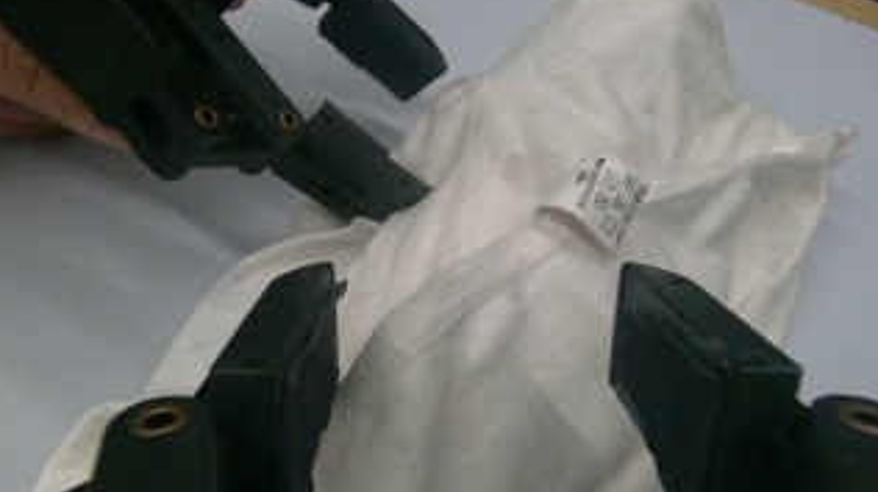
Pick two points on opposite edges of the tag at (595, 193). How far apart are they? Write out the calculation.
Physical size ≈ 1.8 cm
Endpoints: (567, 175), (632, 218)
Size in the image = √((632 − 567)² + (218 − 175)²) = 78 px
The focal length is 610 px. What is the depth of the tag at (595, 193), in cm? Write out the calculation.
Depth = focal length × physical size / size in the image = 610 × 1.8 / 78 = 14.1 cm
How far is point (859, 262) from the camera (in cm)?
20.7
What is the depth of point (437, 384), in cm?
11.2
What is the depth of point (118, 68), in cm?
13.5
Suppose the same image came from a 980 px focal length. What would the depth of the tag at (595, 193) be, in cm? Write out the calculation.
Depth = focal length × physical size / size in the image = 980 × 1.8 / 78 = 22.6 cm
